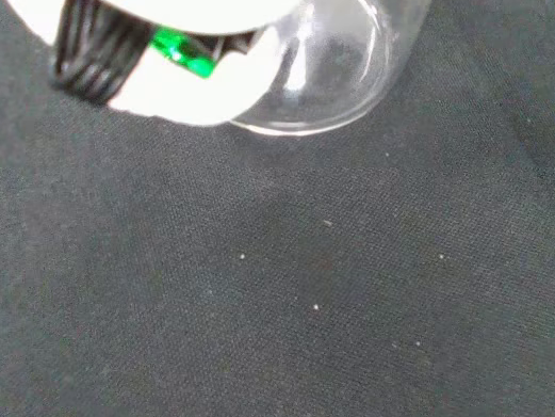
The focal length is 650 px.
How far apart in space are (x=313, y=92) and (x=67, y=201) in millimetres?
64

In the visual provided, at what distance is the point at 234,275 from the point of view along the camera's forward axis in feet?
0.457

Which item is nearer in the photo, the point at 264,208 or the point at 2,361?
the point at 2,361

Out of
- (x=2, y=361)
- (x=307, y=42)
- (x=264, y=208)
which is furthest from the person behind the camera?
(x=307, y=42)

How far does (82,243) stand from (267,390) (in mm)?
50

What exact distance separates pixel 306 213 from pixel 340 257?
13 millimetres

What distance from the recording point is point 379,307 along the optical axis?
0.455 ft

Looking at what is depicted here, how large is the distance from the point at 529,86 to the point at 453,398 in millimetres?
87

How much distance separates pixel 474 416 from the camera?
129 mm

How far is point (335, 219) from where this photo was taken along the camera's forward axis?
0.148 meters

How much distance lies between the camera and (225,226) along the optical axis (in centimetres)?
14.5

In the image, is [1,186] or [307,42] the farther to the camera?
[307,42]

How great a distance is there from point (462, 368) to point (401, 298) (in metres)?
0.019

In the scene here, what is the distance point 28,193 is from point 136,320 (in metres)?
0.038

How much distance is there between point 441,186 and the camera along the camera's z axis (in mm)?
155

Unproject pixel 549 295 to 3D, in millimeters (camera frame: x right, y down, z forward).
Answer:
(60, 19, 143)

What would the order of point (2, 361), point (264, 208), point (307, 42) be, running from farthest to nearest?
point (307, 42)
point (264, 208)
point (2, 361)

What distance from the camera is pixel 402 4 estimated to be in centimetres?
18.0

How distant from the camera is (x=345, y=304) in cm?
13.8

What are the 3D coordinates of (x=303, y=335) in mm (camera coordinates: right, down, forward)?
(5, 26, 134)

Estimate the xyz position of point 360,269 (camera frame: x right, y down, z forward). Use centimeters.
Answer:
(1.8, 1.3, 14.2)

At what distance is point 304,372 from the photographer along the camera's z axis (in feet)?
0.428

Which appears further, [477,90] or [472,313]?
[477,90]
